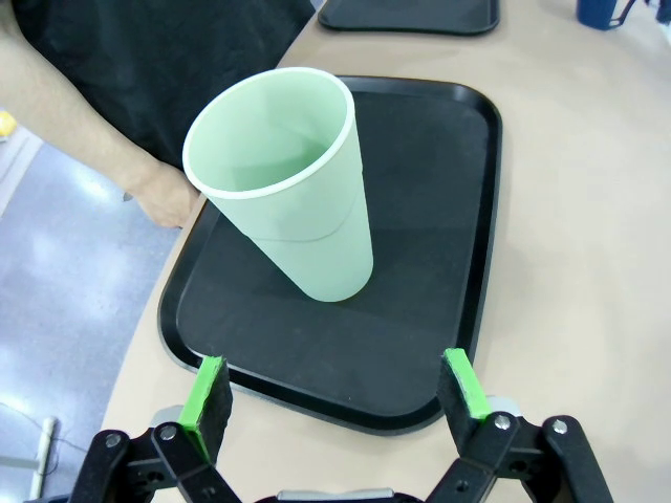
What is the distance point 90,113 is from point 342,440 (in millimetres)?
420

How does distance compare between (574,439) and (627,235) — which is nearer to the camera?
(574,439)

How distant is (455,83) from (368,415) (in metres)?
0.331

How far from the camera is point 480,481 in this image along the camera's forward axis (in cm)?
6.9

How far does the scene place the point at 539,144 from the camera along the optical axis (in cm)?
32.2

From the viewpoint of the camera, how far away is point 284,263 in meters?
0.226

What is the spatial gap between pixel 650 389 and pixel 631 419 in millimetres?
29

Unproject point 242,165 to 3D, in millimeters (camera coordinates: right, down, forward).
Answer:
(-52, -52, 205)

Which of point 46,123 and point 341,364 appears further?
point 46,123

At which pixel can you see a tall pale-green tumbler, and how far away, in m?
(287, 187), 0.150 m

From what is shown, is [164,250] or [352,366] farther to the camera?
[164,250]

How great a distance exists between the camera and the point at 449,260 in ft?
0.951

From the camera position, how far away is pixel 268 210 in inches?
6.36

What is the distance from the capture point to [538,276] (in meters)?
0.269

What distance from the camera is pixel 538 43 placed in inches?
15.41

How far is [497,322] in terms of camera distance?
0.859 feet

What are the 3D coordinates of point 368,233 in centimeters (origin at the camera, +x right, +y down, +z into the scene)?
(2.2, -1.6, 25.0)

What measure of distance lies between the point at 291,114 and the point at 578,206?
0.838 ft
